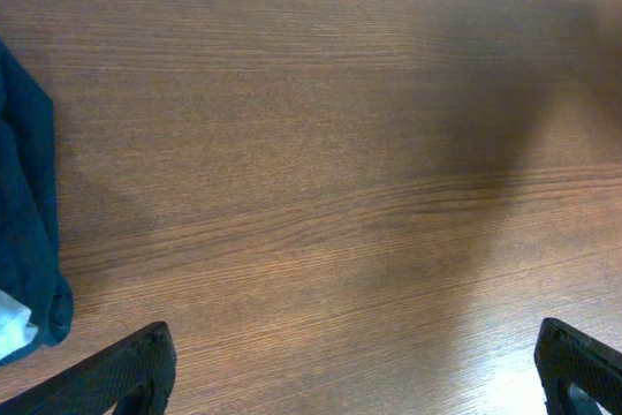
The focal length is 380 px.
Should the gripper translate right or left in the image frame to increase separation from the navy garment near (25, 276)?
Right.

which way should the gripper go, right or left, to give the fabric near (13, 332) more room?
Right.

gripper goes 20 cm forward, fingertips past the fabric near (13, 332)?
Yes.

